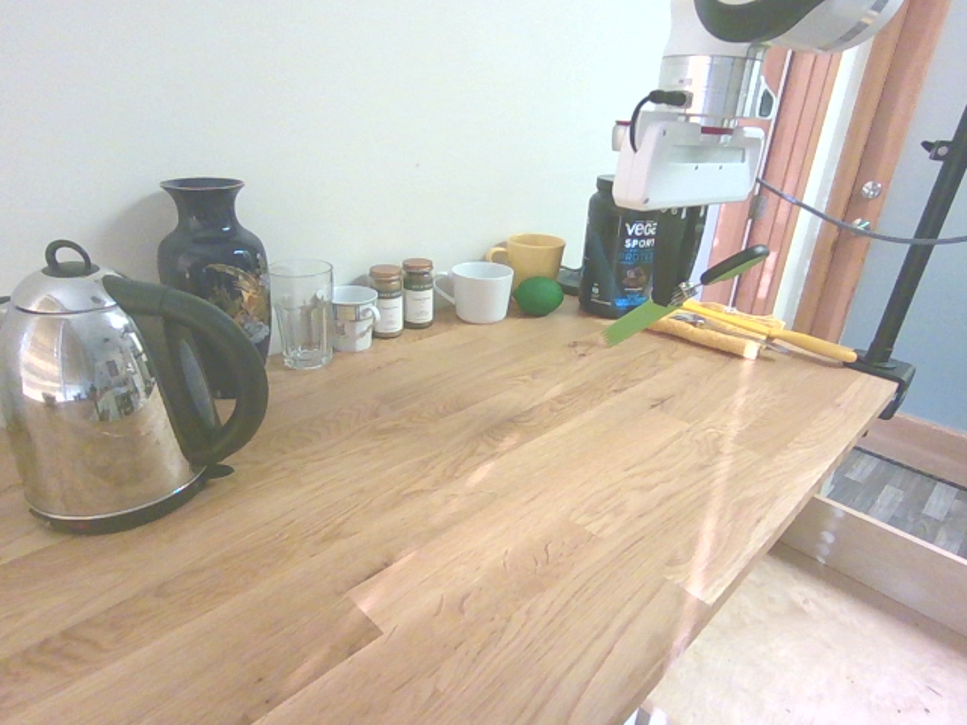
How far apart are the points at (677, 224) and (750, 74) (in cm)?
13.6
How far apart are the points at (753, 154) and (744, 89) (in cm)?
10.8
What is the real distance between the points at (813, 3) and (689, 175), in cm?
17.5
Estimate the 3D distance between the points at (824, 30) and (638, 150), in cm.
14.8
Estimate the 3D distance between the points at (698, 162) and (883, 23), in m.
0.158
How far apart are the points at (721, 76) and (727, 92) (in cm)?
1.5
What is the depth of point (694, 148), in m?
0.527
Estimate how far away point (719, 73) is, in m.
0.491
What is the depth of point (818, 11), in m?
0.382
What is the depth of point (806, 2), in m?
0.363
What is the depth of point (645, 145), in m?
0.489
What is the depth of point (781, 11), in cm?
37.2
